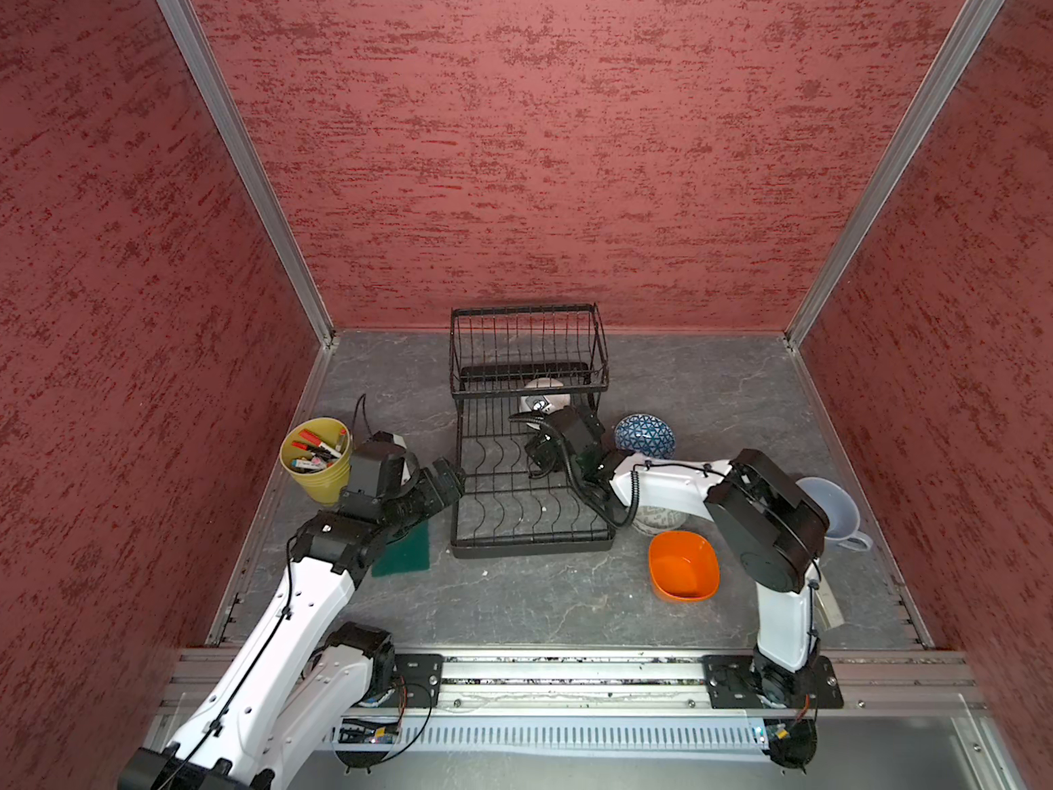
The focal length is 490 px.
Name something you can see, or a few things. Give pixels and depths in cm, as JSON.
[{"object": "green sponge cloth", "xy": [408, 552], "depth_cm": 87.8}, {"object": "red handled tool in cup", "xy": [317, 448], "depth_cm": 89.0}]
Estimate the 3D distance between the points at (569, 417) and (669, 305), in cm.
59.1
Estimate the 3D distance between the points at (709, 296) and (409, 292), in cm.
72.1
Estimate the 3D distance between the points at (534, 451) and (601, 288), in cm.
46.9
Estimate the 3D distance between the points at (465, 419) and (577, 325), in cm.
31.4
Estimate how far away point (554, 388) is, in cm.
80.9
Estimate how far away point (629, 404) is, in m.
1.105
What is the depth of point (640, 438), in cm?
98.2
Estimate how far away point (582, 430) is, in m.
0.734
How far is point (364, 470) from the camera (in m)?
0.590
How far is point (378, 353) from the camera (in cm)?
120.4
